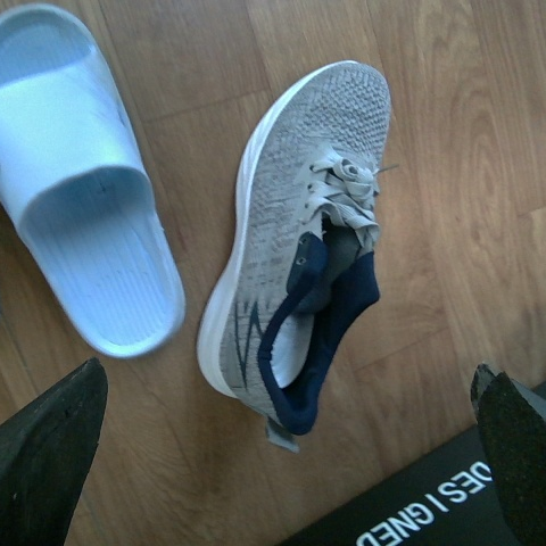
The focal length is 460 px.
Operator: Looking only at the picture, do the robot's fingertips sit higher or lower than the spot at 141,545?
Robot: The robot's fingertips are higher in the picture.
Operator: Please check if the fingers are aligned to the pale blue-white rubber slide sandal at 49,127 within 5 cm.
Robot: No
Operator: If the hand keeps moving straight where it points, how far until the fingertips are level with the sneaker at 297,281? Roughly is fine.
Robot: About 6 in along the axis.
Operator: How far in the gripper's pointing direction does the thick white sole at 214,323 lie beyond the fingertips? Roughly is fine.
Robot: Around 7 in forward.
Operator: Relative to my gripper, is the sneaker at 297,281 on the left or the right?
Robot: Pretty sure it's right.
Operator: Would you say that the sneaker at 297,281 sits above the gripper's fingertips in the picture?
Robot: Yes.
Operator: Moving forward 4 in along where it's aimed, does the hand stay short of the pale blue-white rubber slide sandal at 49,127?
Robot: Yes
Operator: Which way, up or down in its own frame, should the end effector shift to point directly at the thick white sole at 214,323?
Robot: You'd move down.
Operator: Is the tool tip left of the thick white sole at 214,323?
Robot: No
